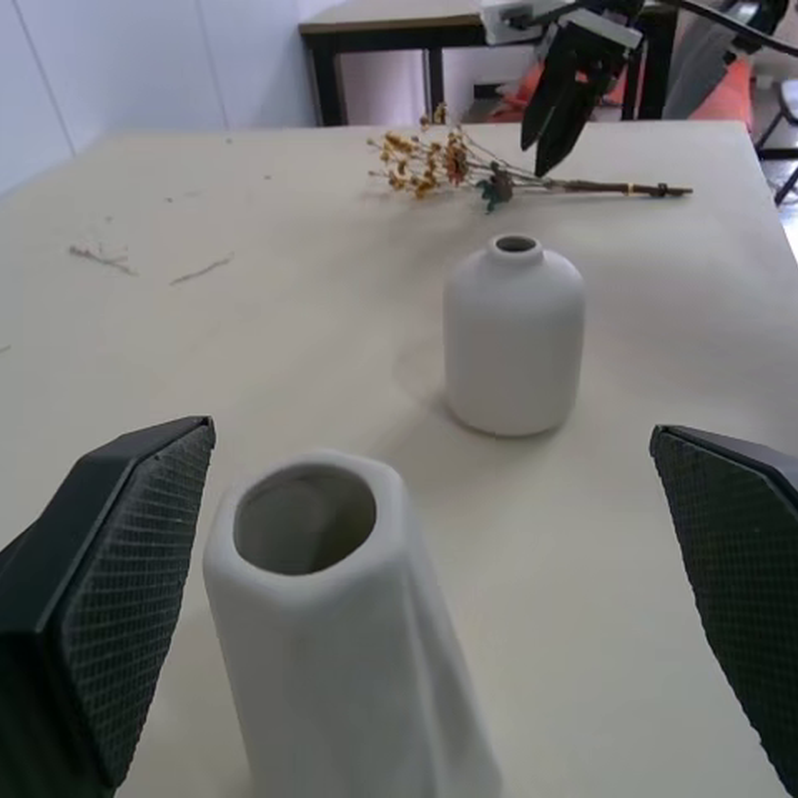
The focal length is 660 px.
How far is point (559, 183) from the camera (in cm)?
55.6
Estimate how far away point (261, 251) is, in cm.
51.3
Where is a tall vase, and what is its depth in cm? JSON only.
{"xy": [338, 647], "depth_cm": 13.1}
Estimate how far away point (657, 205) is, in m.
0.528
